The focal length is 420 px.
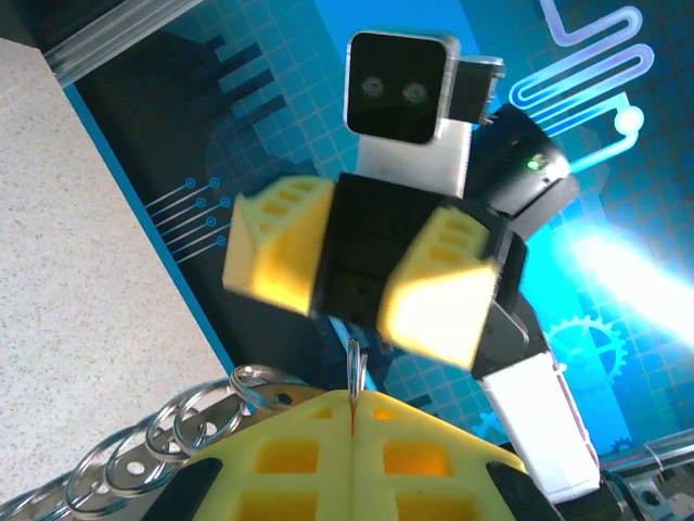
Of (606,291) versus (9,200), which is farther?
(606,291)

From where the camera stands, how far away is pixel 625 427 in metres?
0.73

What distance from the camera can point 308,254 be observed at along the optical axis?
165mm

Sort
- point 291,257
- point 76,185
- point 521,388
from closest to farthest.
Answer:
1. point 291,257
2. point 521,388
3. point 76,185

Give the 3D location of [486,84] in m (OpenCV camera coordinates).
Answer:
(0.055, -0.070, 0.167)

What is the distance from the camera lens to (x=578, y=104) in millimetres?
617

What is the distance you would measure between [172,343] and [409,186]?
0.56 meters

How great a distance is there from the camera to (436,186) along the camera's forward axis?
187mm

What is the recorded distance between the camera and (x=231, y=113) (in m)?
0.68

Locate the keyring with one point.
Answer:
[355,369]

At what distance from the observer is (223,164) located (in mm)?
704

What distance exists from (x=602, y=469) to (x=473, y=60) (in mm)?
824

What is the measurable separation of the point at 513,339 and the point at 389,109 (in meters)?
0.17

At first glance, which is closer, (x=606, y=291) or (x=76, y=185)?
(x=76, y=185)

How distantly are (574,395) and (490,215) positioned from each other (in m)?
0.71

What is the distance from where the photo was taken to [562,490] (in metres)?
0.37

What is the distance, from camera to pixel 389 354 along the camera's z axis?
0.75 meters

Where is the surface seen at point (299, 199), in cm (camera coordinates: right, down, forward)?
(-1.8, -2.3, 16.0)
